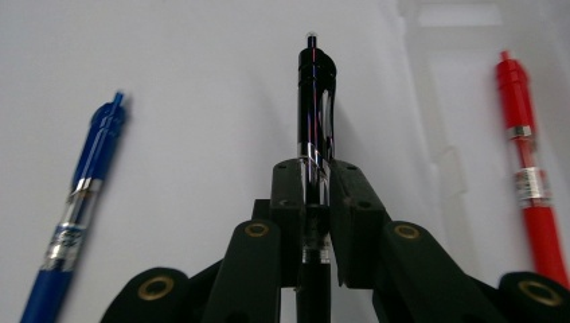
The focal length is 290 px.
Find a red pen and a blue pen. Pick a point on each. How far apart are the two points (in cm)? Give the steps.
Red pen: pixel (533, 191), depth ≈ 14.2 cm
Blue pen: pixel (63, 248), depth ≈ 13.2 cm
Gap in the image plane ≈ 22.3 cm
Depth gap = 14.2 - 13.2 = 1.0 cm
Straight-line distance = sqrt(gap in the image plane^2 + depth gap^2) = sqrt(22.3^2 + 1.0^2) = 22.3 cm
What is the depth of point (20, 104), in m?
0.17
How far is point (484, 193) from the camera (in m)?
0.15
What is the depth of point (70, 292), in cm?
13.4
